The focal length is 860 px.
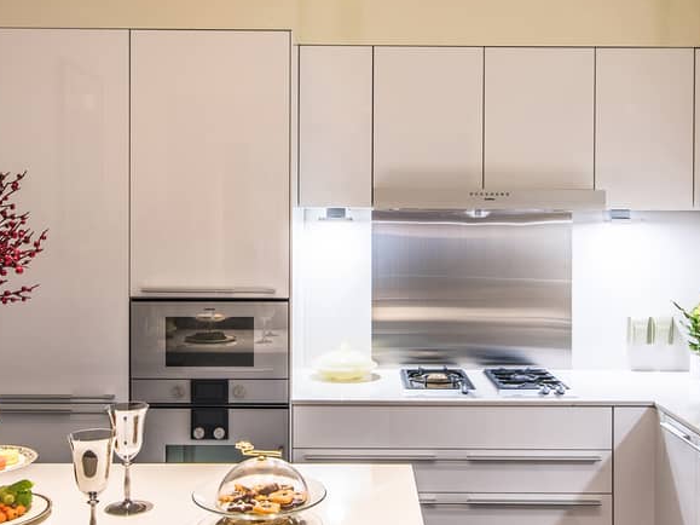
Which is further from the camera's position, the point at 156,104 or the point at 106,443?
the point at 156,104

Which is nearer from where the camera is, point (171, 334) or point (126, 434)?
point (126, 434)

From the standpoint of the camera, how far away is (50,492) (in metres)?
1.84

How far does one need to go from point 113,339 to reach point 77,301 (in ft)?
0.62

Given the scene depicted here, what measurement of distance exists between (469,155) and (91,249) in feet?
5.02

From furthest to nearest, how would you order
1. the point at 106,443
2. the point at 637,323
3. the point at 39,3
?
the point at 637,323 → the point at 39,3 → the point at 106,443

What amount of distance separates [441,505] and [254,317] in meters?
0.96

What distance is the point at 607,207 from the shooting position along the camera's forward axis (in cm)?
348

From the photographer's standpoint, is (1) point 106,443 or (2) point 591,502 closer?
(1) point 106,443

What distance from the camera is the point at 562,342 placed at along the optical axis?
12.6ft

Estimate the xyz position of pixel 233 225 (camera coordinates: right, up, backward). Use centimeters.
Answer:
(-44, 14, -316)

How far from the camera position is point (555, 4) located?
3.55 meters

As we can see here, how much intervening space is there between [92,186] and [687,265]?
8.28ft

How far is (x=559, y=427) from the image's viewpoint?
10.5 feet

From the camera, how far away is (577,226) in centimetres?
383

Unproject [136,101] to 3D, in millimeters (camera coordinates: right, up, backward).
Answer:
(-794, 594, -3116)

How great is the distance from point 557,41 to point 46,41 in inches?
78.9

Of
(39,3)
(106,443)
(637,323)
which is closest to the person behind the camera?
(106,443)

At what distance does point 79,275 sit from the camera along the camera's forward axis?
10.2 feet

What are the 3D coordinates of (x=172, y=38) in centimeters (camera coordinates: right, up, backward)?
(-66, 83, -313)

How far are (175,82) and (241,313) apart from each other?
2.90 feet

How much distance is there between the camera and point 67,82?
3093mm

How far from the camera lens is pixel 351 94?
11.4 ft
